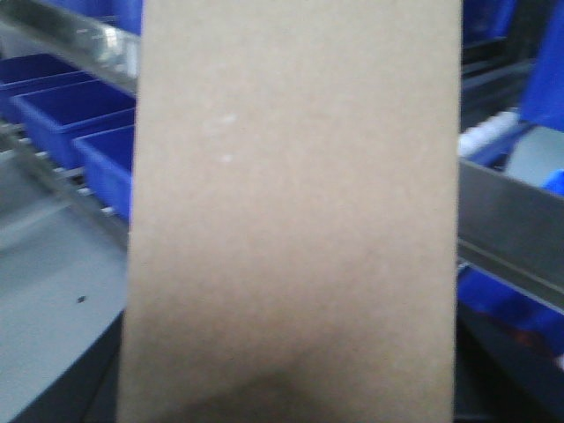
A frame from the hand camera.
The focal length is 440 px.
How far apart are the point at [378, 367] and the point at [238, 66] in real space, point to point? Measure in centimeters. 5.8
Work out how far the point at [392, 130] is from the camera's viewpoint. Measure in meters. 0.077
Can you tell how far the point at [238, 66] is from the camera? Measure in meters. 0.077
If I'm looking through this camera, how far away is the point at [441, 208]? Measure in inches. 3.1
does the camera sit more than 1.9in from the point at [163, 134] Yep.
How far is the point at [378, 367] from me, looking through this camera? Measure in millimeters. 76
